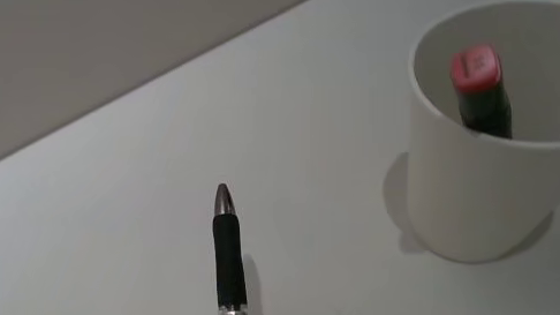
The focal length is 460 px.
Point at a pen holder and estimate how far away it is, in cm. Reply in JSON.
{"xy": [482, 190], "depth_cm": 18.3}
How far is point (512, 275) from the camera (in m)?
0.237
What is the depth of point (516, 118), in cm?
22.8
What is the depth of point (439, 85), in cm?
21.0
